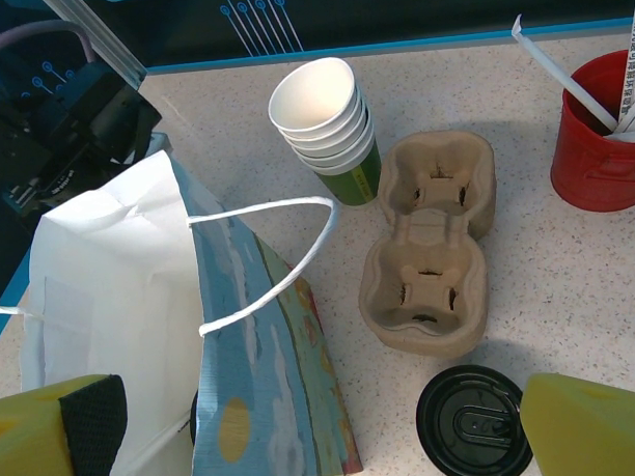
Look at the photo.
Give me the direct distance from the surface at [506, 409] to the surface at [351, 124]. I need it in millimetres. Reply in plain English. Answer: distance from the surface at [506, 409] to the surface at [351, 124] is roughly 277 millimetres
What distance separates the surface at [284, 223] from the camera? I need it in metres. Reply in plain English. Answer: The surface at [284, 223] is at a depth of 0.550 metres.
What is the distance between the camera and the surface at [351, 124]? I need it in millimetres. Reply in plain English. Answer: The depth of the surface at [351, 124] is 381 millimetres.
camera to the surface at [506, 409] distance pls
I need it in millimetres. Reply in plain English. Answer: The z-distance from the camera to the surface at [506, 409] is 322 millimetres.
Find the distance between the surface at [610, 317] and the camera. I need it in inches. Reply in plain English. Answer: Along the camera's viewing axis, the surface at [610, 317] is 14.3 inches out.
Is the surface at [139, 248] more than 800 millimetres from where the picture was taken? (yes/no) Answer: No
